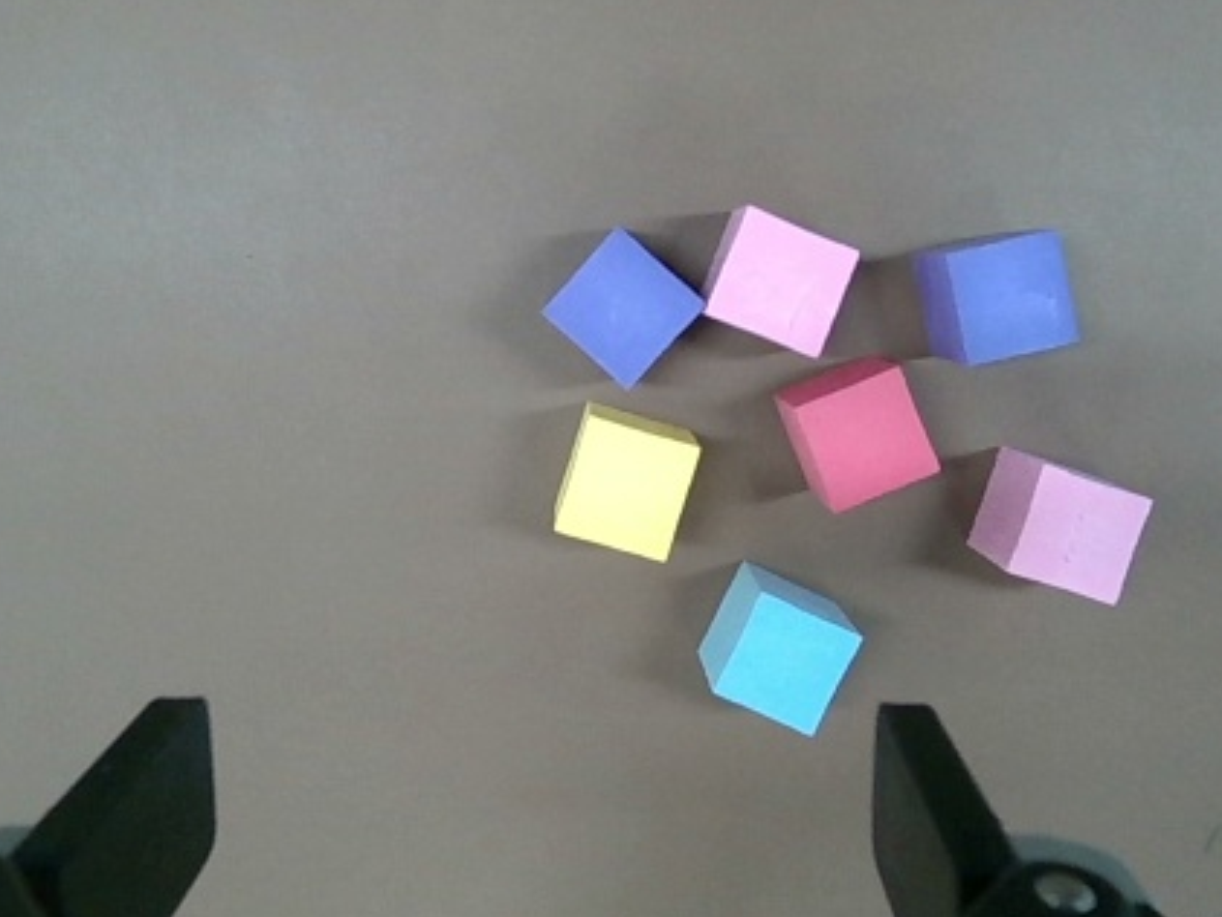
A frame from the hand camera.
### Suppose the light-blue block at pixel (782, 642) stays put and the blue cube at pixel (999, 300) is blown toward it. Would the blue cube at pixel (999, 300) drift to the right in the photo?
No

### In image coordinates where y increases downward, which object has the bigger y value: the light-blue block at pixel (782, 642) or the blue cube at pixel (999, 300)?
The light-blue block

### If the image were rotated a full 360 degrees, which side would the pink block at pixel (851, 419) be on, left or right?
Right

